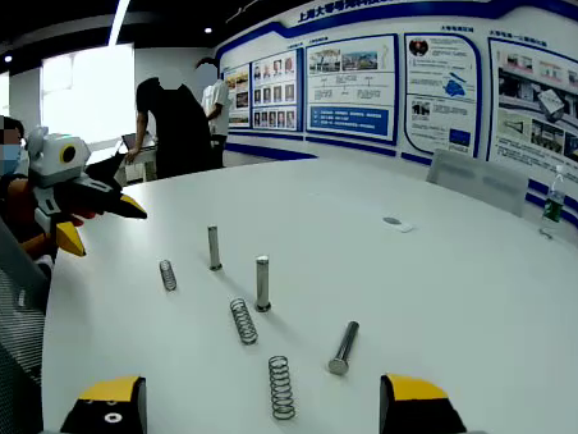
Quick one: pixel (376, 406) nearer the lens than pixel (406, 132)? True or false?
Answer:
true
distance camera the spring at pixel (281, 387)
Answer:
about 173 mm
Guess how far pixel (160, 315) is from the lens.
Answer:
about 239 mm
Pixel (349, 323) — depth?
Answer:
about 235 mm
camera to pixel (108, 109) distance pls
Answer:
about 3245 mm
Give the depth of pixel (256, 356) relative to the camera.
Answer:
about 203 mm
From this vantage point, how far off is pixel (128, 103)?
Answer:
about 3447 mm
